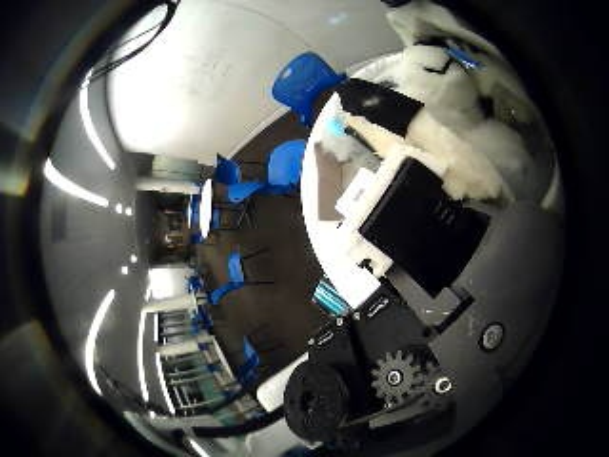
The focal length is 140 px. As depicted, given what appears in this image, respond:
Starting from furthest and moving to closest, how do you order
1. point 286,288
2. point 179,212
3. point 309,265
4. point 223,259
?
point 179,212 > point 223,259 > point 286,288 > point 309,265

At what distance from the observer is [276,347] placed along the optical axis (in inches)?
72.18

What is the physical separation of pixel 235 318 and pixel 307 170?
13.333 ft

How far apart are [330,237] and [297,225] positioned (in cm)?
130.0

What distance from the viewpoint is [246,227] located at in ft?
8.814

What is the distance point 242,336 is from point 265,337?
4.082ft

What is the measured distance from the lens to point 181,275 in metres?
5.436

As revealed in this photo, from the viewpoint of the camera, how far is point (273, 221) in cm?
213.0

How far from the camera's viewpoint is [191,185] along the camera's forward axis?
14.936 ft

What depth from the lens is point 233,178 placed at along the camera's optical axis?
1.700 m

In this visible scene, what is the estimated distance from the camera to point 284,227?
1.956 metres

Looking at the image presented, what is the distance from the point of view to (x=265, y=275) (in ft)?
7.233

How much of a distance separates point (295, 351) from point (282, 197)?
233.5cm

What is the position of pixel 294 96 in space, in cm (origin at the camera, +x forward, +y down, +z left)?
(71.8, -83.5, 5.3)

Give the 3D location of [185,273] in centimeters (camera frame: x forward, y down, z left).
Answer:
(560.7, 236.0, 576.2)

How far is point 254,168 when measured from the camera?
2529mm

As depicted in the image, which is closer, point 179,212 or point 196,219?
point 196,219

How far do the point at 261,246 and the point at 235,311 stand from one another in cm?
221.0

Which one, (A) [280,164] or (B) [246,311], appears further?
(B) [246,311]

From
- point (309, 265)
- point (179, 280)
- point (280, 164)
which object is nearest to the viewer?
point (280, 164)

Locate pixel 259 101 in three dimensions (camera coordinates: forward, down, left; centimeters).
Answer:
(178.1, -198.9, 68.1)

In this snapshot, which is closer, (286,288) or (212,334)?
(286,288)

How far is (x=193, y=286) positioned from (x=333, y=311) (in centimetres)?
547.1
